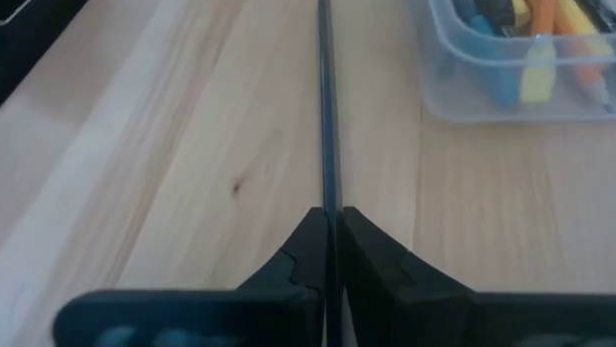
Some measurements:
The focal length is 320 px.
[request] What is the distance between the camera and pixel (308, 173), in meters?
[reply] Approx. 0.113 m.
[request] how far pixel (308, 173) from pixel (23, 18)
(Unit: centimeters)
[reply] Approx. 15.4 cm.
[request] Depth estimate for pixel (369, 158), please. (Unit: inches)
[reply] Approx. 4.5 in.
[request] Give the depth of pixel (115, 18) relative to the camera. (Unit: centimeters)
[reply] Approx. 15.5 cm.
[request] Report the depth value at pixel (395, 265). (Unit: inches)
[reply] Approx. 2.7 in.
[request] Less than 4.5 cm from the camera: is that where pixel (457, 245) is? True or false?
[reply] False.
